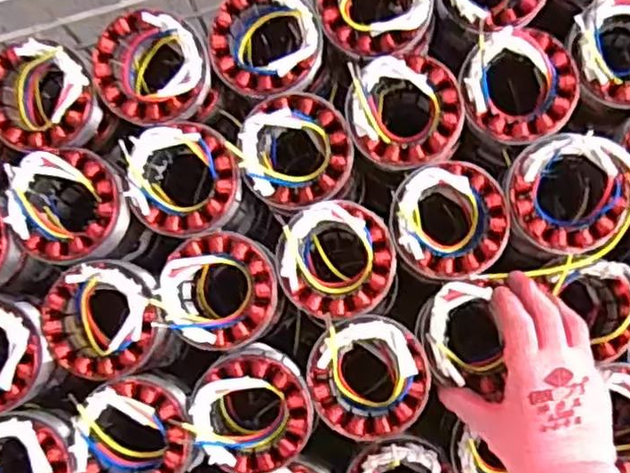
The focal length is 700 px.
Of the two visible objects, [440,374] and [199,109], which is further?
[199,109]

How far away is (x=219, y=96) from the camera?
0.57 m

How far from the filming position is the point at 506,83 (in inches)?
24.21

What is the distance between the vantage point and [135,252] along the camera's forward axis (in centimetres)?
56.9

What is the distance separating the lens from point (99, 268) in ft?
1.65

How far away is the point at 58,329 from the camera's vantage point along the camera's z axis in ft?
1.68

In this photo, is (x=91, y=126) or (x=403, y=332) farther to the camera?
(x=91, y=126)

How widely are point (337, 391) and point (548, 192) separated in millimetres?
281

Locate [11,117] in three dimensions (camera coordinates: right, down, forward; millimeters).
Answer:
(-234, -92, 536)

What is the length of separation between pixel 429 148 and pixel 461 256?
0.08 m

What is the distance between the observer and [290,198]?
531 millimetres

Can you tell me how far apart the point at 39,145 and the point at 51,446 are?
223 millimetres

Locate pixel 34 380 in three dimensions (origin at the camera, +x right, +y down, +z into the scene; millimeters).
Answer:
(-205, 106, 507)

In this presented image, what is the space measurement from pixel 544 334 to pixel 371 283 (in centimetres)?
12.5

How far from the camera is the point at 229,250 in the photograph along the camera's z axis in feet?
1.70

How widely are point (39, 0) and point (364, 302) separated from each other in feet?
2.62

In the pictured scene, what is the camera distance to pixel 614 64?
0.60 metres

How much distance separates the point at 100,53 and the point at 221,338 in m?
0.23

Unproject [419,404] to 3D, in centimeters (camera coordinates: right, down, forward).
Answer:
(7.5, 12.0, 49.6)

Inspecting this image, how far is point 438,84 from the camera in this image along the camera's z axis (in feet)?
1.72

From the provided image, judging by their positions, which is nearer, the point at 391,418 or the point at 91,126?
the point at 391,418
